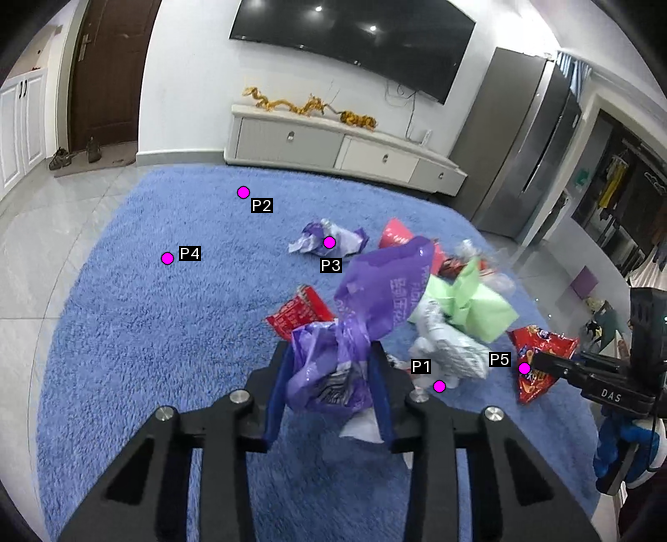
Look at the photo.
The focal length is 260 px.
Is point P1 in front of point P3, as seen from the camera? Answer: yes
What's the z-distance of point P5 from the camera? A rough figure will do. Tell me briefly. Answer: The camera is 188 mm from point P5.
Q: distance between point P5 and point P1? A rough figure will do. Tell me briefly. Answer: Estimated: 106 mm.
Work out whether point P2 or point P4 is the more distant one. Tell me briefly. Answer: That's point P2.
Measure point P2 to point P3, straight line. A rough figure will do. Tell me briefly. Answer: I'd say 148 mm.
